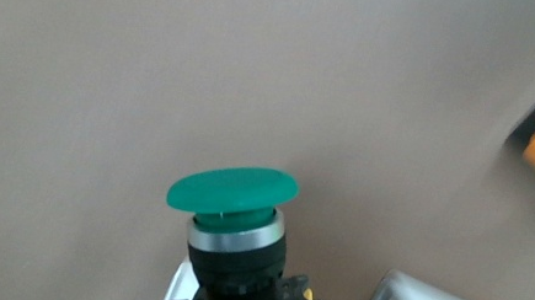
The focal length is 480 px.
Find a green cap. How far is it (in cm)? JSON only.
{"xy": [233, 191], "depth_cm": 13.2}
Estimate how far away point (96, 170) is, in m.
0.371
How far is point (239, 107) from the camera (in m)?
0.355
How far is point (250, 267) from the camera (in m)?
0.128
